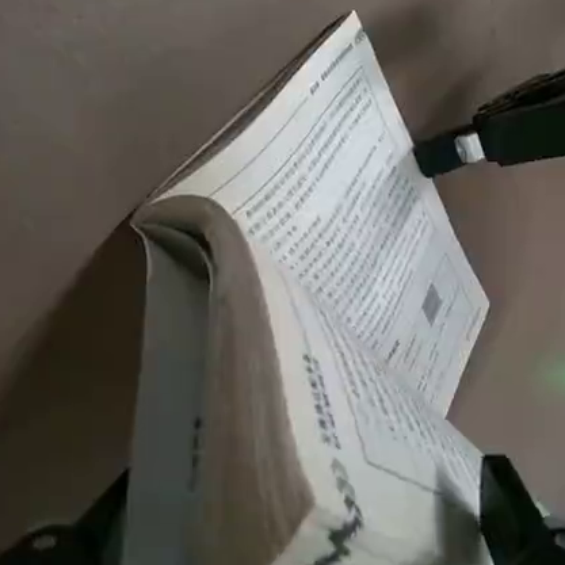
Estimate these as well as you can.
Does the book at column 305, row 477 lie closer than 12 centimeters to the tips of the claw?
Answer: Yes
